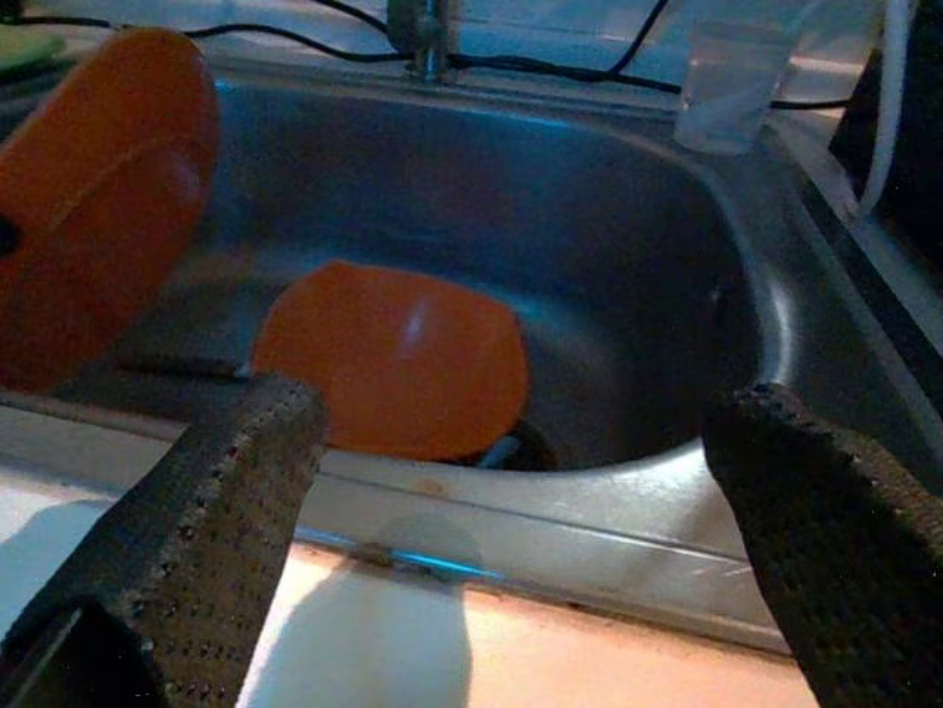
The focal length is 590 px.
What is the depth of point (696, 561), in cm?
13.9
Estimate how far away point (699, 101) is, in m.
0.40
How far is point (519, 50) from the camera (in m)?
0.52
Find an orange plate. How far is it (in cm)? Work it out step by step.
Position in the image: (414, 357)
Edge pixels: (257, 340), (526, 385)
Size in pixels = √((526 - 257)² + (385 - 340)²) = 273 px
Real size ≈ 18.9 cm
Depth = focal length · real size / size in pixels = 590 · 18.9 / 273 = 40.8 cm
